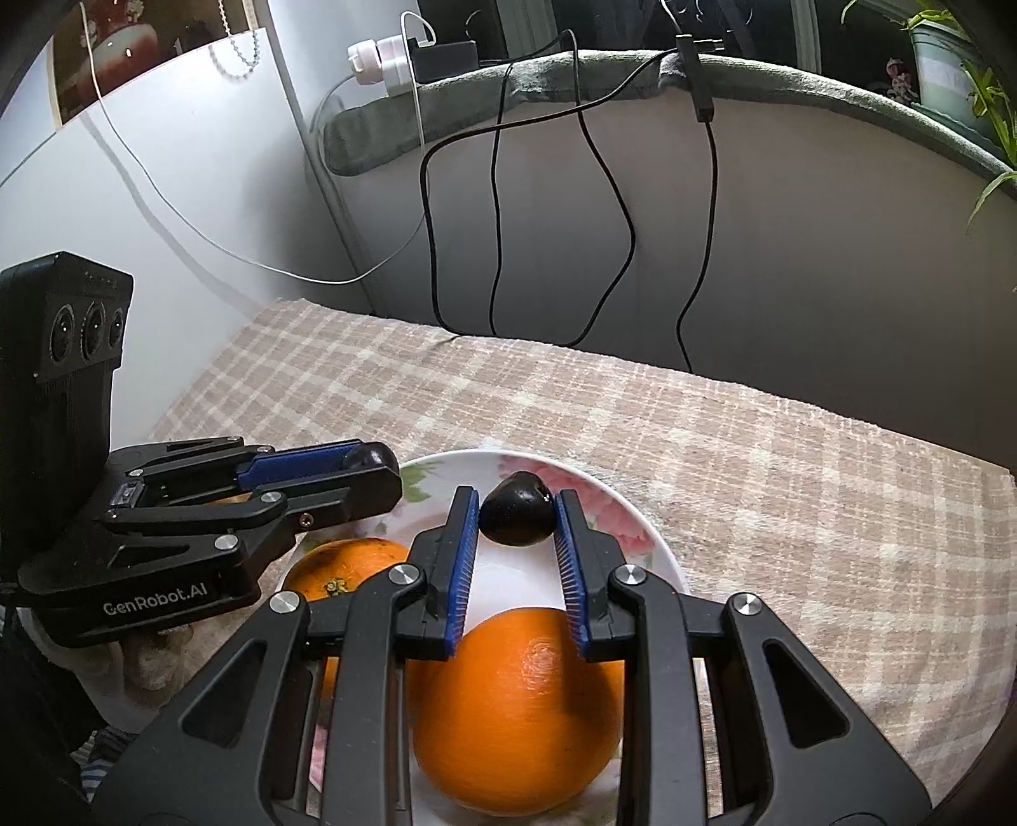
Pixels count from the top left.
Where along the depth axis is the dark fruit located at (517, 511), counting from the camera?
Depth: 4.3 inches.
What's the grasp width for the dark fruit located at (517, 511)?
0.9 inches or so.
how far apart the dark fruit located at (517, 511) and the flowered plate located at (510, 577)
Roughly 2.7 inches.
